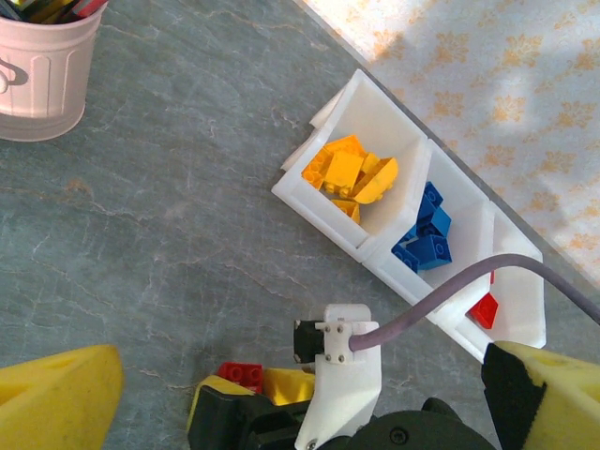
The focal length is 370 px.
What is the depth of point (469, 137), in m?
0.654
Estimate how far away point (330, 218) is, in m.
0.363
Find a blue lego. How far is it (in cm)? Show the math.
Location: (429, 248)
Edges: (423, 237), (434, 268)
Span in pixels = √((434 − 423)² + (268 − 237)²) = 33 px
Actual span ≈ 3.8 cm
Distance from the camera = focal length × actual span ÷ span in pixels = 370 × 3.8 ÷ 33 = 42.6 cm
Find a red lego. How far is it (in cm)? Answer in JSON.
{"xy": [247, 375], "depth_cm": 28.1}
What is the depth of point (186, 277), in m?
0.302
